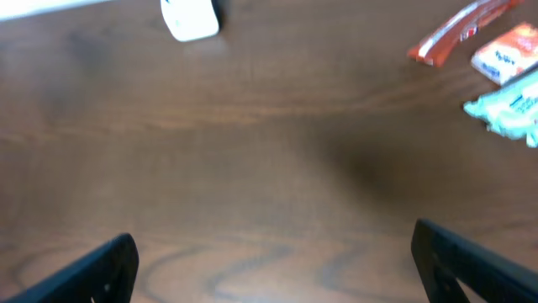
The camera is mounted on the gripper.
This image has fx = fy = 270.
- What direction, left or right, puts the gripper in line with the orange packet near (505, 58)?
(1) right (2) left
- 1
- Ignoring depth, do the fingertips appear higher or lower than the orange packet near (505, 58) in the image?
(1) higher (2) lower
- 2
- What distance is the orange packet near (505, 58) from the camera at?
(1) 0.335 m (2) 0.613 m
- 1
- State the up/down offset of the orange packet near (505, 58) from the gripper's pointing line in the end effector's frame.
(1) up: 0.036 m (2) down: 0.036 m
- 1
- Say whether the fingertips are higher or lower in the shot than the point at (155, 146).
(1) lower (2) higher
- 1
